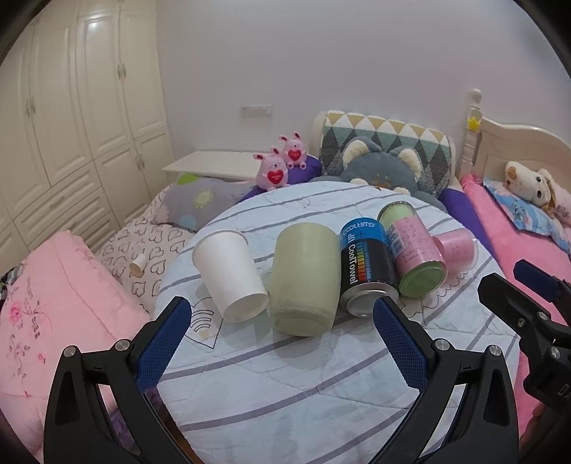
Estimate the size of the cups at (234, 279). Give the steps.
True size ≈ 10.1 cm
Edge pixels: (210, 234), (254, 316)
Size in pixels = sqrt((254 - 210)^2 + (316 - 234)^2) = 93 px
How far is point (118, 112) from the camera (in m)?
1.14
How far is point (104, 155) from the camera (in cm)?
116.3
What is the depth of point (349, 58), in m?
0.84
